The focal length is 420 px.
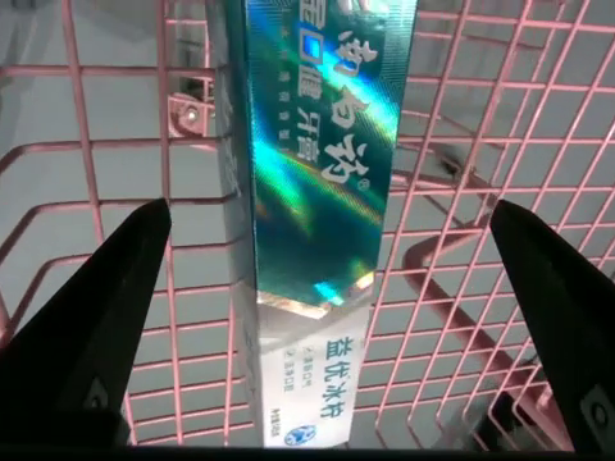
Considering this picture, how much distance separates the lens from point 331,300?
13.1 centimetres

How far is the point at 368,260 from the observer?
0.417 feet

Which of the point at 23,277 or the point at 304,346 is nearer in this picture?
the point at 304,346

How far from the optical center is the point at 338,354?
0.148 metres

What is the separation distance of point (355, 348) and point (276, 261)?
0.178ft

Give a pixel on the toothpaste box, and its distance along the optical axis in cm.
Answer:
[328,167], 10.6 cm

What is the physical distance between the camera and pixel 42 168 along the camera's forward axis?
712 millimetres

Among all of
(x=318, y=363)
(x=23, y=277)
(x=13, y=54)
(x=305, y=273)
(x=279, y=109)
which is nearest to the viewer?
(x=279, y=109)

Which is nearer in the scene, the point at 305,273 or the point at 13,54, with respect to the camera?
the point at 305,273

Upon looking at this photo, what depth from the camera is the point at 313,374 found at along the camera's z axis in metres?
0.150

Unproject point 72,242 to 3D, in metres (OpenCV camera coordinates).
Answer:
(-0.475, 0.025, 0.816)

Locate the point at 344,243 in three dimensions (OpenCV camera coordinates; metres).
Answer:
(0.010, 0.004, 0.120)

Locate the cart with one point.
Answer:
(78, 128)

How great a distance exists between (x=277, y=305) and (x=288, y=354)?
24 mm

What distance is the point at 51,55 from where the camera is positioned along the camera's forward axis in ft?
2.080

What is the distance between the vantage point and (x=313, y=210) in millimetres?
111

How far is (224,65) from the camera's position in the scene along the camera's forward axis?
0.357ft

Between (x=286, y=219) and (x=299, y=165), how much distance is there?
0.015 meters

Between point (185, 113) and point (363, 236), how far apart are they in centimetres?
61.1
